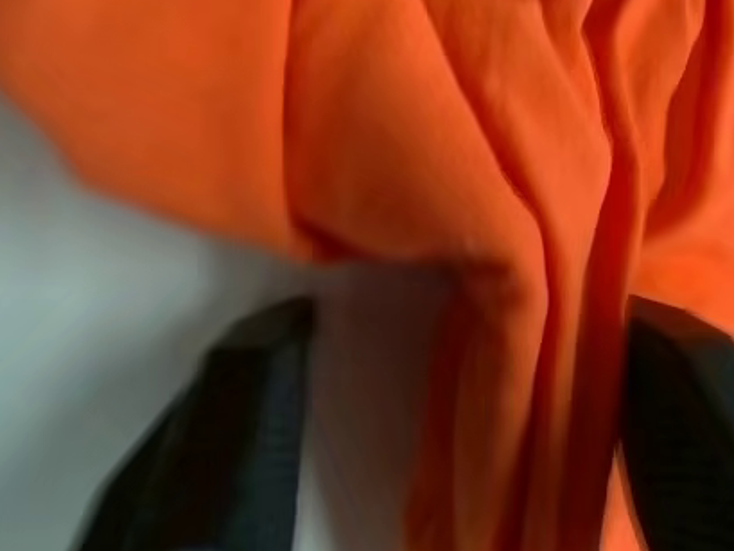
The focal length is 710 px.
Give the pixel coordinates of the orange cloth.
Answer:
(571, 96)

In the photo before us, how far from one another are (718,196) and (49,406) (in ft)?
0.320

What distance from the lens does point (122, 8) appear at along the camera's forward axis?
0.223ft

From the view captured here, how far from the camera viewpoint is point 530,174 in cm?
7.6

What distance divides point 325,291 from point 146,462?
3.0cm

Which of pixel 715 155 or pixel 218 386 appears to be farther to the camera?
pixel 715 155

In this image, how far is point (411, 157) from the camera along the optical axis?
0.231 feet

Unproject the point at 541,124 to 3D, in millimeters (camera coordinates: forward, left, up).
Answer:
(77, -19, 17)

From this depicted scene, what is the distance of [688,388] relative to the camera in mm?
69

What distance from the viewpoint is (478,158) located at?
0.071 m

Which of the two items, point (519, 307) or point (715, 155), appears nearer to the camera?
point (519, 307)

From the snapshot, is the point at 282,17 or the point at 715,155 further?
the point at 715,155

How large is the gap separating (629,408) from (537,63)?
0.137 feet

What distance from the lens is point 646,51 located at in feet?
0.335

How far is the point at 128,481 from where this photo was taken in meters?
0.070

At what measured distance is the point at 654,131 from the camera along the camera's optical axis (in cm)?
10.3

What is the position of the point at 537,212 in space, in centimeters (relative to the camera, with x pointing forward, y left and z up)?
(7.6, -1.9, 0.7)

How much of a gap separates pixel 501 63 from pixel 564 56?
0.018 metres
